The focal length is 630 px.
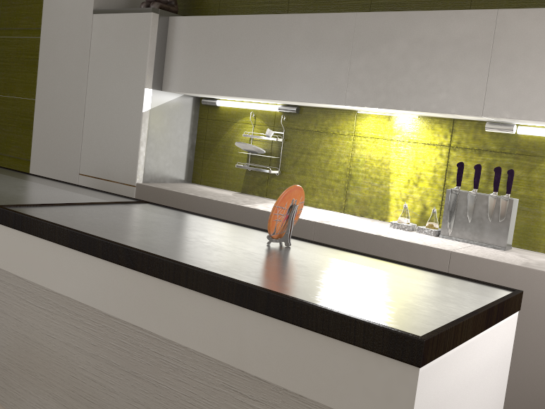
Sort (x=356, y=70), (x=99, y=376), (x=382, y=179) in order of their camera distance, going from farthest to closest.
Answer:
(x=382, y=179), (x=356, y=70), (x=99, y=376)

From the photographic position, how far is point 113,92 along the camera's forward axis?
3.70 meters

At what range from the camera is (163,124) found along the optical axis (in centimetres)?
370

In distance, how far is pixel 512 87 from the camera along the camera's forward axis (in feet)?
8.13

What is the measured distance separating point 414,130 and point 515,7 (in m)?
0.71

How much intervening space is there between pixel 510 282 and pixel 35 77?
3.27 m

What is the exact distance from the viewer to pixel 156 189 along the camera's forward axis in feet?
11.5

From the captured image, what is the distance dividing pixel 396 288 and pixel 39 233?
105 centimetres

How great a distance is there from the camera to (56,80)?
4.03 m

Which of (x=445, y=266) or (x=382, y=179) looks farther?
(x=382, y=179)

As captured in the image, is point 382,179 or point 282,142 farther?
point 282,142

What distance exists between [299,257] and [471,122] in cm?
151

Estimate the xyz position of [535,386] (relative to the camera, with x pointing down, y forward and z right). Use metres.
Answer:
(0.67, 2.34, 0.97)

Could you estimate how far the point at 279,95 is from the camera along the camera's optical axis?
10.3 feet

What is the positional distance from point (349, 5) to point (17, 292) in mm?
2151

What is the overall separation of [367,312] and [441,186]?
1838 millimetres

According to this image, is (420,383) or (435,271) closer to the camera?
(420,383)

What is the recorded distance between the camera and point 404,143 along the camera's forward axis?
3115mm

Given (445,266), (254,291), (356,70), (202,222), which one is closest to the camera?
(254,291)

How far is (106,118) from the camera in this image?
12.3 ft

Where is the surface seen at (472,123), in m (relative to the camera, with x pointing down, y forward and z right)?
(-0.37, 2.91, 0.93)

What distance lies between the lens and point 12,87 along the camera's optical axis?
433 cm

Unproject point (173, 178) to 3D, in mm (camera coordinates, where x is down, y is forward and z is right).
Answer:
(-163, 3842, -609)
